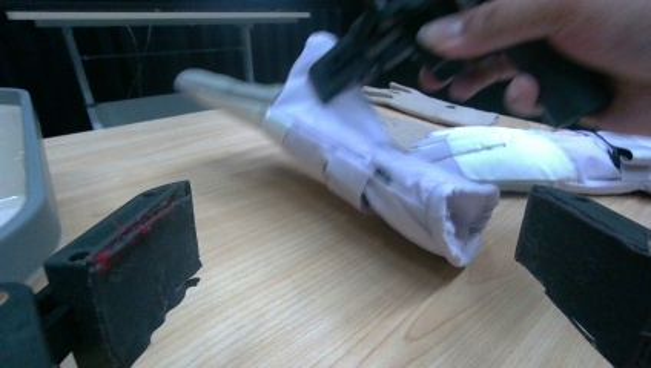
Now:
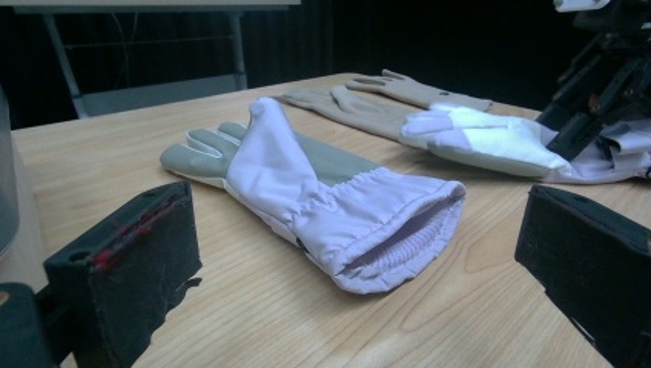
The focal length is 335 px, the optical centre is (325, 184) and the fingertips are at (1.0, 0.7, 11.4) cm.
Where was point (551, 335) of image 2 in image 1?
[553, 345]
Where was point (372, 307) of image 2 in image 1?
[380, 315]
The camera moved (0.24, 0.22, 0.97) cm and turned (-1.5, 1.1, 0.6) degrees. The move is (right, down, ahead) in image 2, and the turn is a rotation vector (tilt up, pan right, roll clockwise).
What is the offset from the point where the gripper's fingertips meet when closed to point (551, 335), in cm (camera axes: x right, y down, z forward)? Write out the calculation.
In image 1: (553, 345)
Lens distortion: small
Corrected for the turn = (553, 345) rotated by (1.5, -1.1, -0.6) degrees = (543, 330)
Parallax in x = 543 - 551 = -8 px, too small to triangulate
Depth ≈ 15.1 cm
Right of the camera = (x - centre x) × depth / focal length = (551 - 325) × 15.1 / 335 = 10.2 cm
Down from the camera = (y - centre y) × depth / focal length = (335 - 184) × 15.1 / 335 = 6.8 cm
Offset = (right, down, depth) - fingertips = (10.2, 6.8, 15.1) - (1.0, 0.7, 11.4) = (9.2, 6.1, 3.7) cm
Would closing now pinch that exact spot? no
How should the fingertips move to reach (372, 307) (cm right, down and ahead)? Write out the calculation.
In image 1: (380, 315)
Lens distortion: small
Corrected for the turn = (380, 315) rotated by (1.5, -1.1, -0.6) degrees = (374, 304)
Parallax in y = 304 - 307 = -3 px, too small to triangulate
Depth ≈ 16.6 cm
Right of the camera = (x - centre x) × depth / focal length = (372 - 325) × 16.6 / 335 = 2.3 cm
Down from the camera = (y - centre y) × depth / focal length = (307 - 184) × 16.6 / 335 = 6.1 cm
Offset = (right, down, depth) - fingertips = (2.3, 6.1, 16.6) - (1.0, 0.7, 11.4) = (1.3, 5.4, 5.2) cm
Would closing now pinch that exact spot? no
